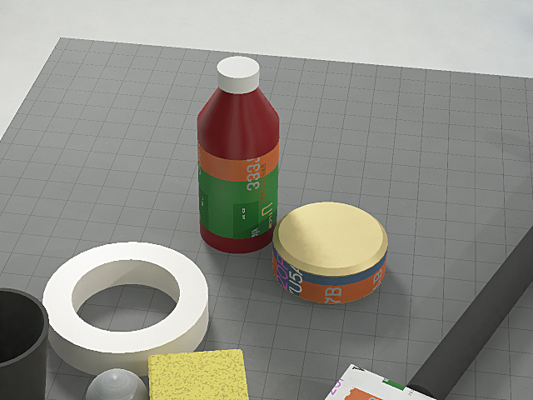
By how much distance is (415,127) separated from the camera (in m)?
1.020

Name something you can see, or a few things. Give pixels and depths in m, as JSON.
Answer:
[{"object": "can", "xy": [329, 252], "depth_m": 0.825}]

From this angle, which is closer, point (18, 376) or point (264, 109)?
point (18, 376)

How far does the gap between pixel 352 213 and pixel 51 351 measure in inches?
9.62

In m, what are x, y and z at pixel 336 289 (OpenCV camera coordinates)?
(0.050, 0.064, 0.819)

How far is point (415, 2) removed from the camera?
104.33 inches

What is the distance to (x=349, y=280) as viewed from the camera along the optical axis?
81.6cm

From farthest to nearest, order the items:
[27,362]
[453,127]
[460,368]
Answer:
[453,127]
[460,368]
[27,362]

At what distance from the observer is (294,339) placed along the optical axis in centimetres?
80.4

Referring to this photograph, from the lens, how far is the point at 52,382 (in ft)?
2.521

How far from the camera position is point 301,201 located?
36.66 inches

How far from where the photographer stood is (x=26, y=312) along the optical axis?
0.729 m

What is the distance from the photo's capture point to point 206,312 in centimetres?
80.4

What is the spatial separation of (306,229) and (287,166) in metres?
0.134

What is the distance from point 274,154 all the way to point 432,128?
9.04 inches

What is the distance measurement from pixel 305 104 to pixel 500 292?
12.26 inches

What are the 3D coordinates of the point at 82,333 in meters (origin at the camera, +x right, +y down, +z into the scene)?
(-0.124, 0.090, 0.771)

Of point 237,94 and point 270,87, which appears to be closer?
point 237,94
